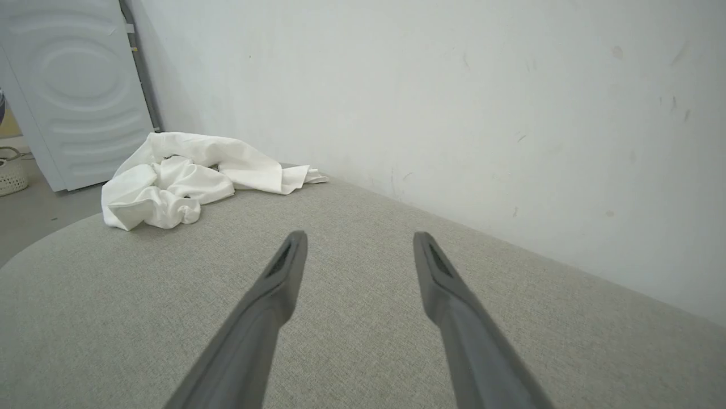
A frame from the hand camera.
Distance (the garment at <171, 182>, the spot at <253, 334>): 0.461 m
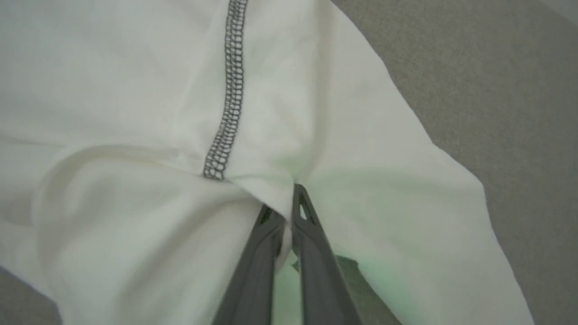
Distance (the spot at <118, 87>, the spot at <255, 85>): 0.069 m
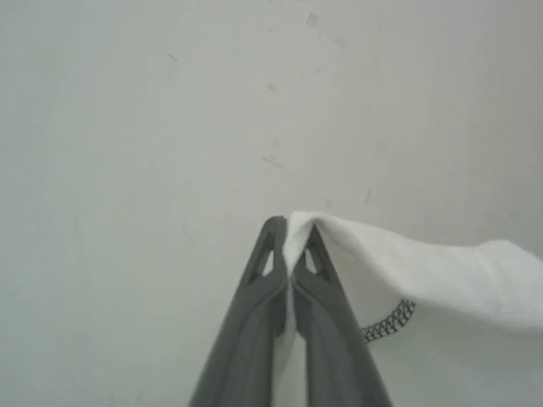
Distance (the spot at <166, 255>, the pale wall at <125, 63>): 0.238 m
